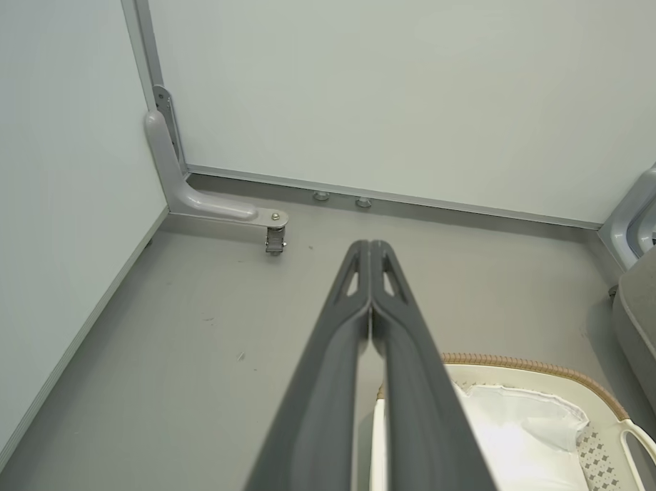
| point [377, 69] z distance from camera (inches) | 21.9 |
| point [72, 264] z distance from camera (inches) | 16.8 |
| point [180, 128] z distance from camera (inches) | 26.4 |
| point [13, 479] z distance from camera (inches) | 16.4 |
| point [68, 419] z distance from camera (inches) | 18.5 |
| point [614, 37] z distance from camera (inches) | 18.8 |
